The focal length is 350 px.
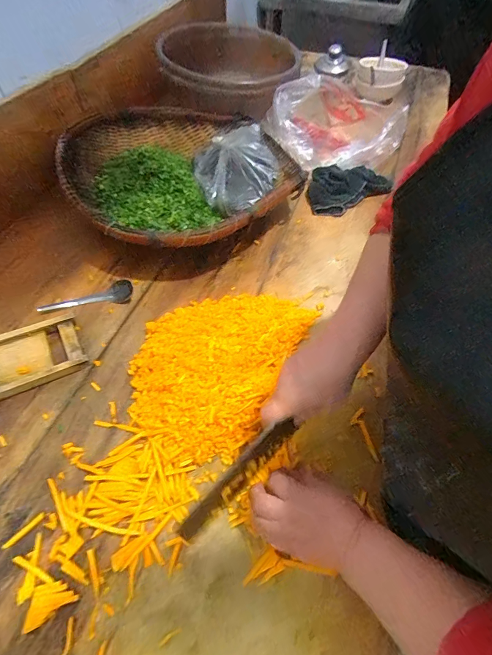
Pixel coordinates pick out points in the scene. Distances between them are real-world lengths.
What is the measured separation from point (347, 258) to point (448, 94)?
2.970ft

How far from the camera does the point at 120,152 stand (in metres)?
0.841

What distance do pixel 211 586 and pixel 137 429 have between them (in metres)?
0.207

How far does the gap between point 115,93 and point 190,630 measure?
3.668ft

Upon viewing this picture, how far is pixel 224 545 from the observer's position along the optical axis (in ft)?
1.302

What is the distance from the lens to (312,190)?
0.817 m

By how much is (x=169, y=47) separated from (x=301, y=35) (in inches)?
45.76

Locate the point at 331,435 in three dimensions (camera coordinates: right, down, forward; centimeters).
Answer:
(11.5, 14.6, 46.3)

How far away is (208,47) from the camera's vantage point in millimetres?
1100

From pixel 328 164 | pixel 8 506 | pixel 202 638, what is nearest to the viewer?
pixel 202 638

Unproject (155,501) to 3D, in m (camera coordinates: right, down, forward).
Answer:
(-0.111, 0.213, 0.421)

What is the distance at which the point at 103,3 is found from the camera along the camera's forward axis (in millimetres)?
980

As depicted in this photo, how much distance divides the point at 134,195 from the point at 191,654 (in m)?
0.732

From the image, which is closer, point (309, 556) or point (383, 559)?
point (383, 559)

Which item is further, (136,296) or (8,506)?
(136,296)

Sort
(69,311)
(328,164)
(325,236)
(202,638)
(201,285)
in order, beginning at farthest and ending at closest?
(328,164)
(325,236)
(201,285)
(69,311)
(202,638)

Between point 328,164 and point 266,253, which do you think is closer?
point 266,253

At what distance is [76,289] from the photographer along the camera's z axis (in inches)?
25.00

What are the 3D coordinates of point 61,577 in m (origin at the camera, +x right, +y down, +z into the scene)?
(-0.202, 0.274, 0.378)

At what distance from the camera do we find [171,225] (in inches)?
27.44

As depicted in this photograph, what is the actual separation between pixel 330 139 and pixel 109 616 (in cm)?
109.5

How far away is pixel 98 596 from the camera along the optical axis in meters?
0.366

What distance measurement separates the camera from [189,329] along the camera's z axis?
0.546 m
